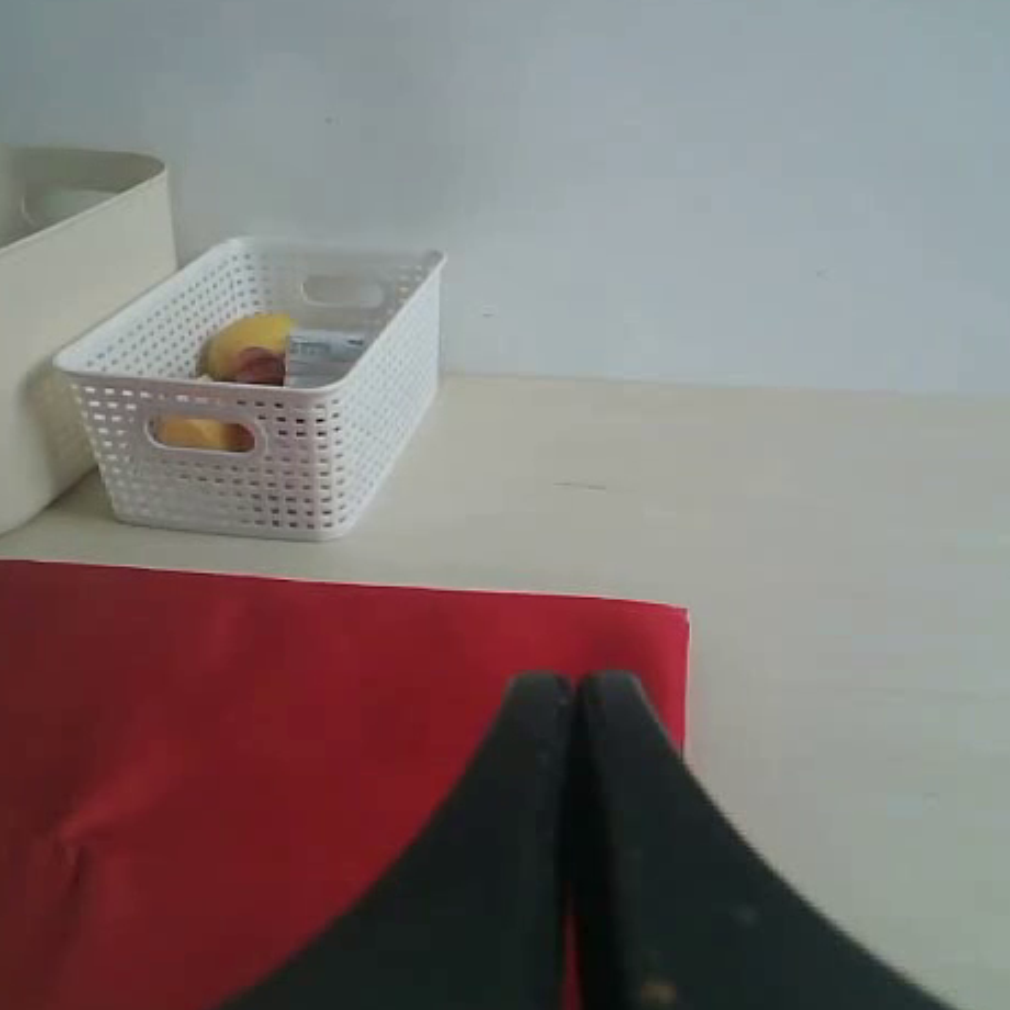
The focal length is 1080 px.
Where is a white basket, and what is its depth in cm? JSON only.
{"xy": [330, 440], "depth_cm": 51.7}
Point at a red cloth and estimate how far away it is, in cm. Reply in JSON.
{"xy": [139, 773], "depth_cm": 39.9}
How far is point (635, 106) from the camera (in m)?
0.623
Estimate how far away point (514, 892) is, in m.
0.075
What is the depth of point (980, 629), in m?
0.491
